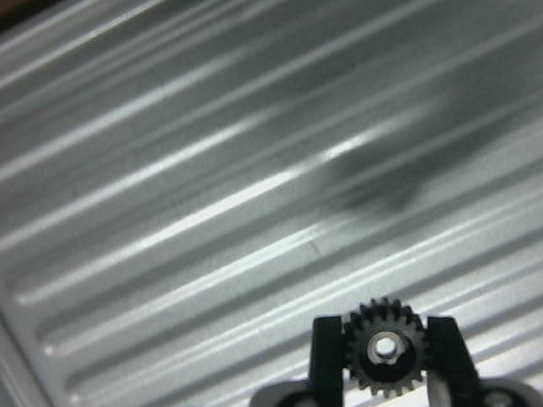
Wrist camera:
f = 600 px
For the small black toothed bearing gear, the width is 1.9 centimetres.
The ribbed metal tray lies at roughly 20.5 centimetres from the camera.
Relative to the camera, the small black toothed bearing gear sits at a depth of 14.7 centimetres.
